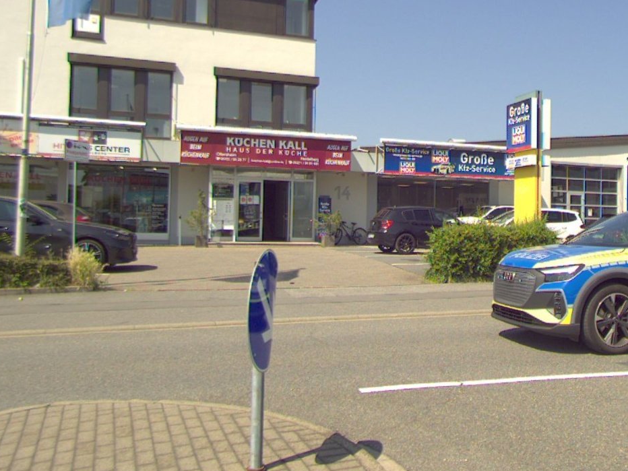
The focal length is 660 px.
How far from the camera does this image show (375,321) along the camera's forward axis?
9.41 metres

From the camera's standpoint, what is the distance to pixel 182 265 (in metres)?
16.6

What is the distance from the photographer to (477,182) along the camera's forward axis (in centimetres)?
3290

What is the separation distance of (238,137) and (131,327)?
15.3 m

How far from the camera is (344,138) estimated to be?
80.2 ft

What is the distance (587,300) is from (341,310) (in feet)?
13.9

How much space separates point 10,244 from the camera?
1177 cm

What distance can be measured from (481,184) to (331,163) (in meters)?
11.1

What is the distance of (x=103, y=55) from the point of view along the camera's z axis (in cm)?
2520

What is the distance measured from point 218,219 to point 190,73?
221 inches

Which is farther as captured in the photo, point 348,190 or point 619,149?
point 619,149

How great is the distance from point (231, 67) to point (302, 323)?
61.1 ft

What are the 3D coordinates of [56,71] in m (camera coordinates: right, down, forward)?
(-8.93, -5.58, 24.91)

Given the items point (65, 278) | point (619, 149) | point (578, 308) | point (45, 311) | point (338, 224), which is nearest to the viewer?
point (578, 308)

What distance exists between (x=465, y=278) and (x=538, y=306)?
642cm

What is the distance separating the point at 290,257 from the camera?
60.5 ft

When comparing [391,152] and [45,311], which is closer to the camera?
[45,311]

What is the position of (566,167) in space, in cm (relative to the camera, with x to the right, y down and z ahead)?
(1423, -366, 3578)

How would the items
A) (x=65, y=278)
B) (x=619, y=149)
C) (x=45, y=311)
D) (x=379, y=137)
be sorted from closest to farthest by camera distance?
(x=45, y=311) < (x=65, y=278) < (x=379, y=137) < (x=619, y=149)

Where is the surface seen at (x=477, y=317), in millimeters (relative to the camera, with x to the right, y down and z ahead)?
(2402, 1155, 9579)

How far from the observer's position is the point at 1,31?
80.5 feet

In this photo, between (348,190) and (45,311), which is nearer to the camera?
(45,311)

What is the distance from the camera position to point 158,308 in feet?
33.6
